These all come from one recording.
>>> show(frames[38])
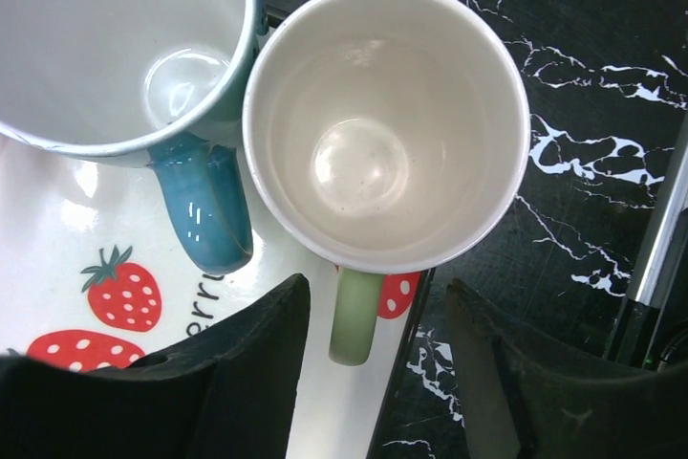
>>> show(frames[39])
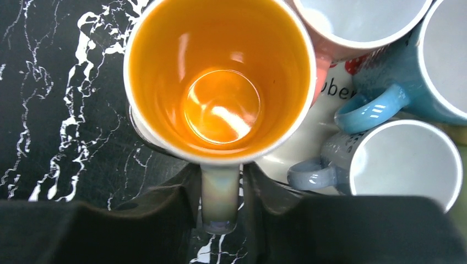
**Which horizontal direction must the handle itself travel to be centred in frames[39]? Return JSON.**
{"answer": "left"}

